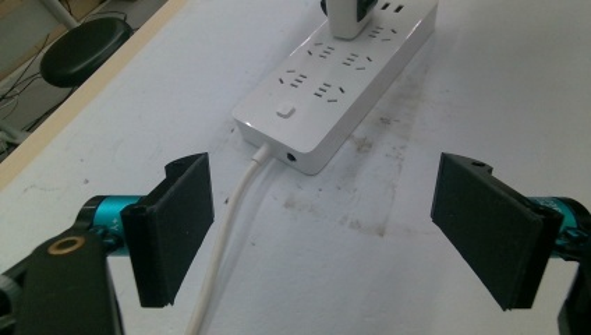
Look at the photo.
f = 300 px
the spot at x=227, y=229-the charger at x=347, y=18 closer to camera	the spot at x=227, y=229
the strip at x=335, y=87-the spot at x=358, y=264 closer to camera	the spot at x=358, y=264
the spot at x=363, y=228-the spot at x=60, y=66 closer to camera	the spot at x=363, y=228
the spot at x=133, y=41-the spot at x=534, y=208 closer to camera	the spot at x=534, y=208
the spot at x=346, y=77 depth estimate	0.251 m
